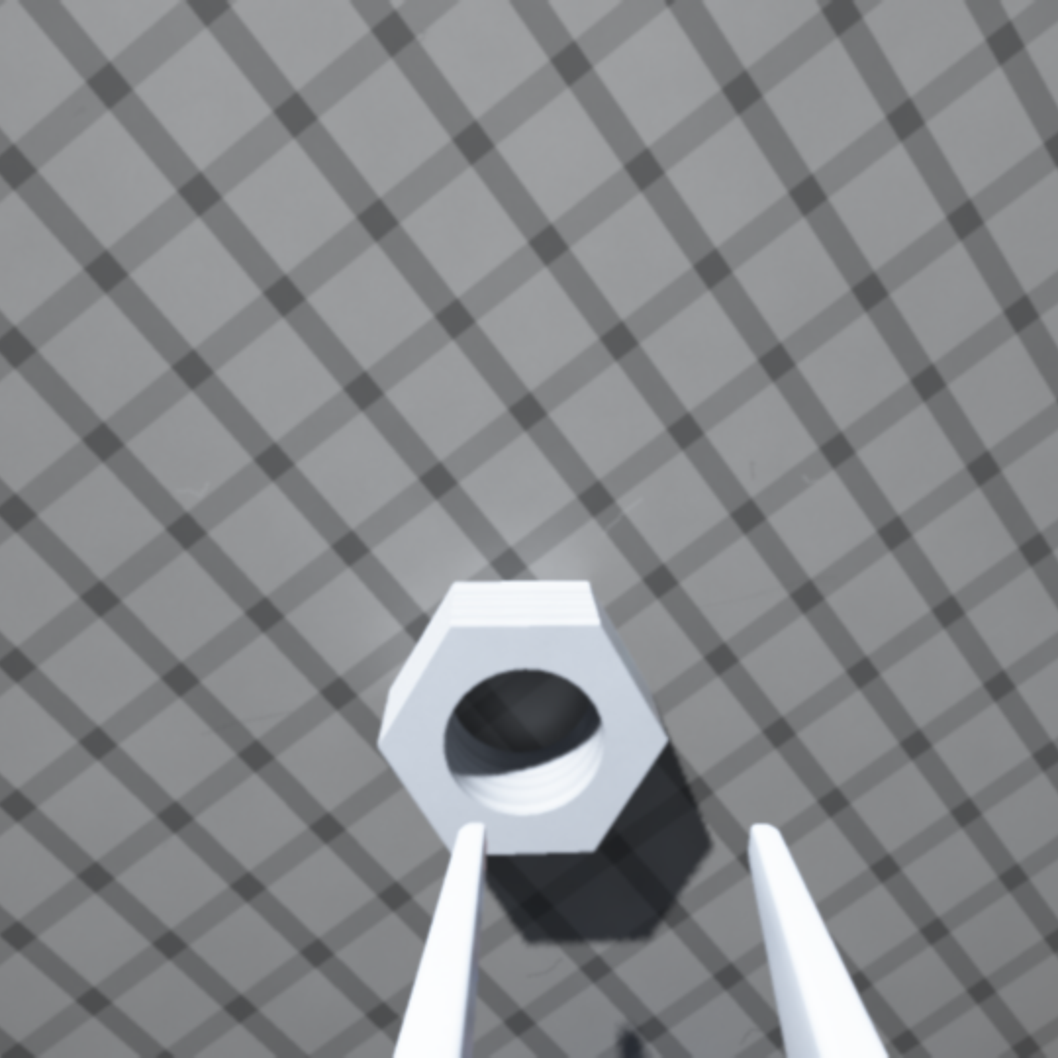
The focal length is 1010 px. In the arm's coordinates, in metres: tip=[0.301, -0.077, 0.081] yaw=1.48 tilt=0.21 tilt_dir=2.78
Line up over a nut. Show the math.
Nut: pixel (535, 782)
Going straight down, the gripper lands at: (587, 694)
Offset right in the picture ≈ -0.009 m
Offset up in the picture ≈ -0.010 m
Picture right, in the arm's axes = (cos(yaw), sin(yaw)) = (cos(1.48), sin(1.48)) = (0.091, 0.996)
Picture up, in the arm's axes = (-sin(yaw), cos(yaw)) = (-0.996, 0.091)
Move = offset right * picture right + offset up * picture up = -0.009 * (0.091, 0.996) + (-0.010) * (-0.996, 0.091) = (0.009, -0.010) m
Goal = tip + move = (0.301, -0.077) + (0.009, -0.010) = (0.310, -0.087) m
Distance to move = sqrt(0.009^2 + (-0.010)^2) = 0.013 m
Lined up to begin with (within 0.02 m)? 0.013 < 0.02, so yes
